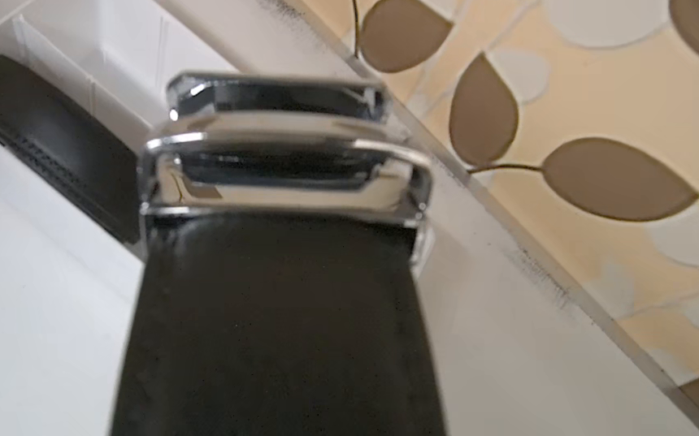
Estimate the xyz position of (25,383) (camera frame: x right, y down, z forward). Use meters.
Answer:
(-0.216, 0.102, 0.325)

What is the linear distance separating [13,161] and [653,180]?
47.8 centimetres

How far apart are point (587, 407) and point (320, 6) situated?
0.435 m

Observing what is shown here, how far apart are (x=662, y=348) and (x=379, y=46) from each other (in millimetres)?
385

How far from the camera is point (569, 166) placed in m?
0.530

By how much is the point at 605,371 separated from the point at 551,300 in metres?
0.076

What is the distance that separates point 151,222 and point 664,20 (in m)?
0.447

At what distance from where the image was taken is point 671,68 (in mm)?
449

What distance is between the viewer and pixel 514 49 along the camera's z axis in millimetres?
502

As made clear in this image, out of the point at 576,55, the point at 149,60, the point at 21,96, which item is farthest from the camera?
the point at 576,55

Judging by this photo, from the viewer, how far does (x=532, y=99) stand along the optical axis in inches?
20.33

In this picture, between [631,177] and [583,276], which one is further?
[583,276]

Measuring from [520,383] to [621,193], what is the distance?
17.2 cm

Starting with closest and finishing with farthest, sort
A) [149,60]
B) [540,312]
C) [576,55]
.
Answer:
[149,60] < [576,55] < [540,312]

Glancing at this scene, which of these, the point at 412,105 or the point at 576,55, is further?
the point at 412,105

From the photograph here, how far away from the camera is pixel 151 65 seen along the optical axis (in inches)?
17.05

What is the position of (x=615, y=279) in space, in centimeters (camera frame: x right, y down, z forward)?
(24.4, 5.9, 56.5)

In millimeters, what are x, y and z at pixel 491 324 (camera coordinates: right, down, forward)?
(122, 91, 510)

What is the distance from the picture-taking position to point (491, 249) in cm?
55.1

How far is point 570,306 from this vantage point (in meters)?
0.562

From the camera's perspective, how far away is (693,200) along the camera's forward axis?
0.491 meters

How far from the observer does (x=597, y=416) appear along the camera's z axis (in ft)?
1.682
